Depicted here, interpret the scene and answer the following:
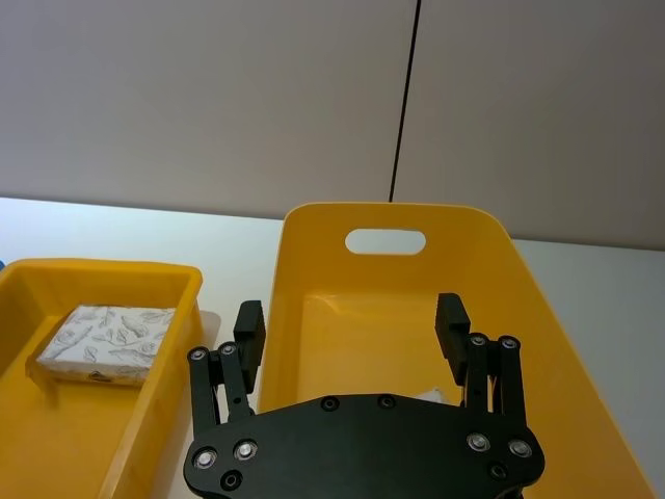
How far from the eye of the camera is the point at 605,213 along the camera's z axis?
1.674 feet

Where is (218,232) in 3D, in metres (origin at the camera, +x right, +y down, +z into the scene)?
(-0.149, -0.021, 0.529)

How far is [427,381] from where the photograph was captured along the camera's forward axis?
38.1cm

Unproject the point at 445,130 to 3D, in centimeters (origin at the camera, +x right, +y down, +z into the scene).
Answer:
(12.5, -13.4, 46.0)

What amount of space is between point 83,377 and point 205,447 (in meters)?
0.30

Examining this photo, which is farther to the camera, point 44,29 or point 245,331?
point 44,29

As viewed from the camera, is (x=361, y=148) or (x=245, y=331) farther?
(x=361, y=148)

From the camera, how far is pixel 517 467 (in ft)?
0.32

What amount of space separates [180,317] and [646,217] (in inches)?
21.84

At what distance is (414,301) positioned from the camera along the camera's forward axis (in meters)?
0.45

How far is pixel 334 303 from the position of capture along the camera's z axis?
447 mm

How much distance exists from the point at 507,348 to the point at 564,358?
0.16 meters

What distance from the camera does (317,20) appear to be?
0.40 metres

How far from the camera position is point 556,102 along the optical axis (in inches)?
16.77

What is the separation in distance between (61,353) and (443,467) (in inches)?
13.71

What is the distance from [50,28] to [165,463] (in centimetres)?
44.2

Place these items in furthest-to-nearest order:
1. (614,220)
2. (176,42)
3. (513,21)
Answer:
1. (614,220)
2. (176,42)
3. (513,21)

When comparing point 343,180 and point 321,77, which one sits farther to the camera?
point 343,180

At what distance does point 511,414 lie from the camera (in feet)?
0.42

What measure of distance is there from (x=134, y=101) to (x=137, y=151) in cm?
6.8

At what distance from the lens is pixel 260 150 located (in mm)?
501

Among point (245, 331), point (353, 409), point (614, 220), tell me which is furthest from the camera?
point (614, 220)

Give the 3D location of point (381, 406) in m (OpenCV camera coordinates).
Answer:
(0.014, 0.045, 0.116)
